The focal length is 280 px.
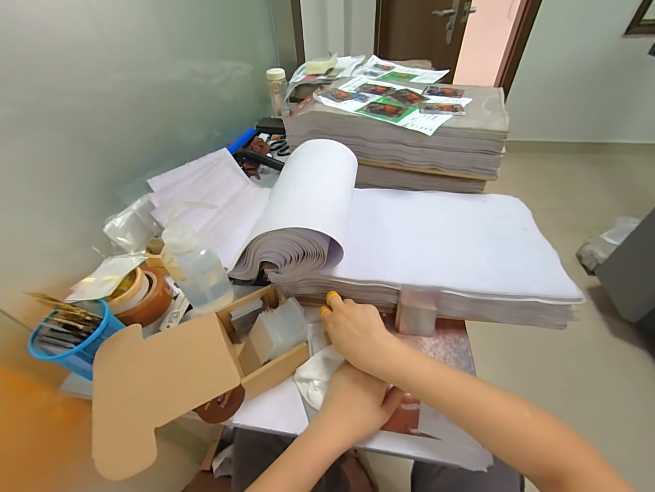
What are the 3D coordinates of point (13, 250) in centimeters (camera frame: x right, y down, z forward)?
(-48.4, 0.6, 43.7)

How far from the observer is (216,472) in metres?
0.720

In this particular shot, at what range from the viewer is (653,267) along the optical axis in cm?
93.4

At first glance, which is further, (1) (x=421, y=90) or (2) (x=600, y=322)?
(2) (x=600, y=322)

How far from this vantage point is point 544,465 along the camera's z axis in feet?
0.905

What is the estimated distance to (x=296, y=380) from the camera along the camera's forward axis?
0.404m

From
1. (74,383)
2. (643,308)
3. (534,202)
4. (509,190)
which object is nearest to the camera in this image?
(74,383)

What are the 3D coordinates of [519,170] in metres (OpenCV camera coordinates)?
(1.424, -0.557, 2.098)

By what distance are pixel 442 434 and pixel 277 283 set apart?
310 mm

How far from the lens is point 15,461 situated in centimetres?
40.4

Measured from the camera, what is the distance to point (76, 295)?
0.426 metres

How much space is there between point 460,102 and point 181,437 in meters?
1.130

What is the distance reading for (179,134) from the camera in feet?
3.354

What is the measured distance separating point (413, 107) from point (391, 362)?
20.31 inches

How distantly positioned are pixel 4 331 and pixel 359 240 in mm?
538

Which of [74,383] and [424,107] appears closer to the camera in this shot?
[74,383]

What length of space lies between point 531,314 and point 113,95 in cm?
122.4

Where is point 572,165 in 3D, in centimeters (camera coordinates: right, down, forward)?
(148.5, -48.8, 171.6)

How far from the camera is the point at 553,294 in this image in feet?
1.333

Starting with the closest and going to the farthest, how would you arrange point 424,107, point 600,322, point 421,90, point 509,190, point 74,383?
point 74,383 < point 424,107 < point 421,90 < point 600,322 < point 509,190

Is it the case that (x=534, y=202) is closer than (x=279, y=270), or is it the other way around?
(x=279, y=270)

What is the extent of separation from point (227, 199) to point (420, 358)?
503 mm

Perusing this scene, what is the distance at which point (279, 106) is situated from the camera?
3.407 feet
